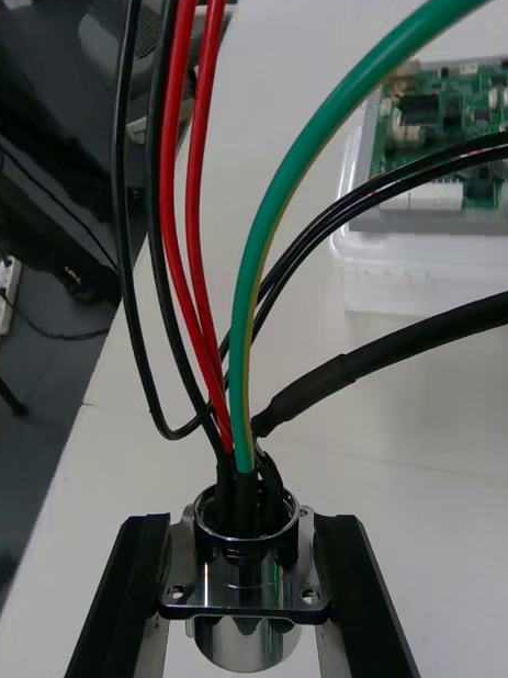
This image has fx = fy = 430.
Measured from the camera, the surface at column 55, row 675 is 352 mm away.
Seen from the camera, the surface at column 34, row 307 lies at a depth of 1528 mm.
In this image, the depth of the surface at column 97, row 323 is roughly 1427 mm.
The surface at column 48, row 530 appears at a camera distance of 407 mm.
